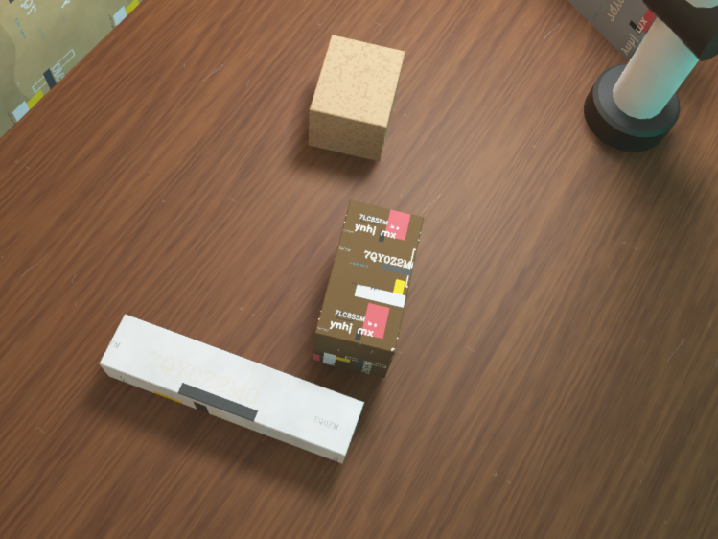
| deeper object, the box at (355, 98) vs pixel (321, 320) | the box at (355, 98) |
| closest to lens, pixel (620, 97) or pixel (355, 416) | pixel (355, 416) |
| pixel (653, 135) to pixel (654, 1) depth separation | 108 millimeters |
